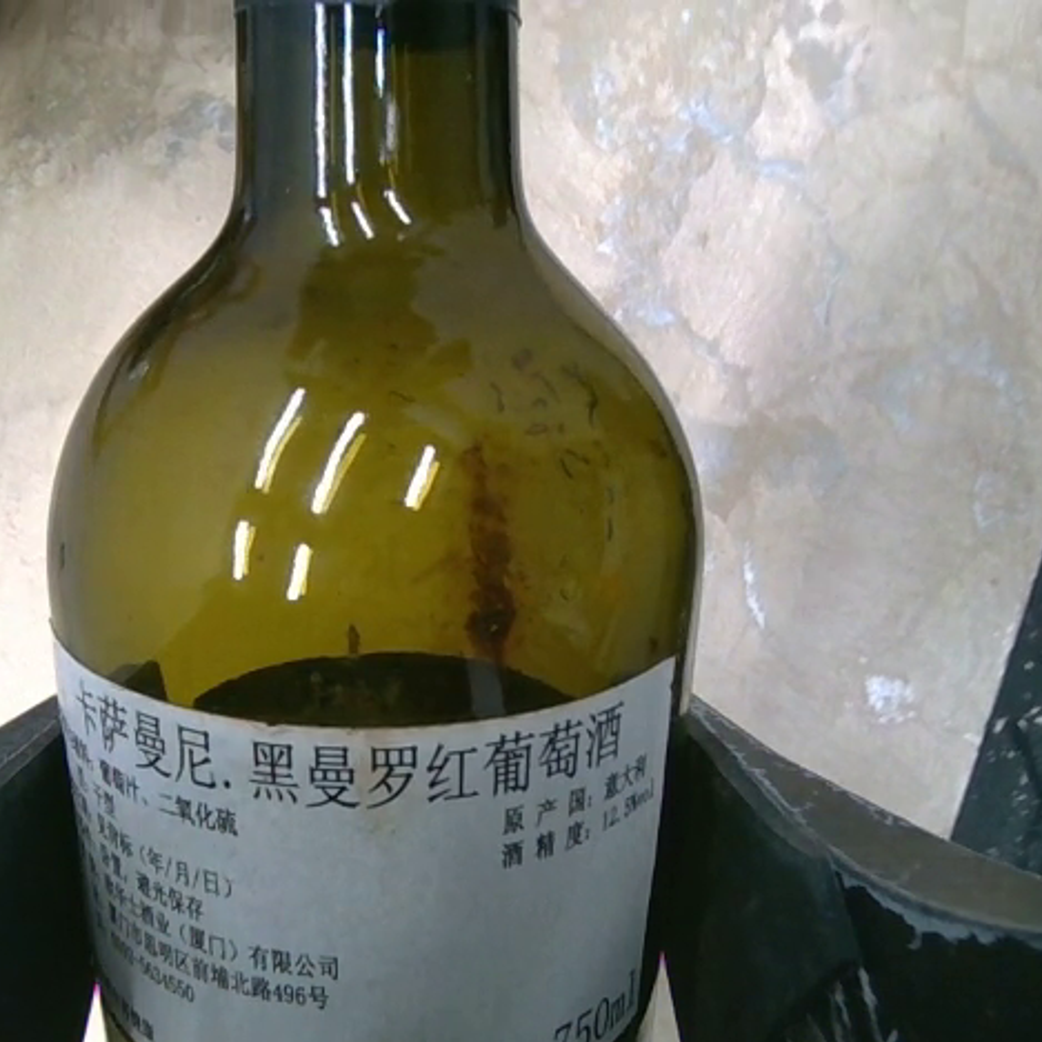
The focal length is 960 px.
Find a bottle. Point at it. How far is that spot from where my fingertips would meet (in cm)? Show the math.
Where the fingertips would meet: pixel (391, 696), depth: about 14.8 cm
Bottle: pixel (376, 527), depth: about 8.2 cm
Ahead = object depth - fingertip depth = 8.2 - 14.8 = -6.6 cm
Right of the fingertips: about 0.2 cm
Down from the fingertips: about -2.5 cm
Distance = sqrt(ahead^2 + right^2 + down^2) = sqrt((-6.6)^2 + 0.2^2 + (-2.5)^2) = 7.1 cm
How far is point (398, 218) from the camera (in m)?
0.090
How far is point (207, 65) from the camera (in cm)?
32.8
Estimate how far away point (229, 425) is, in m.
0.085
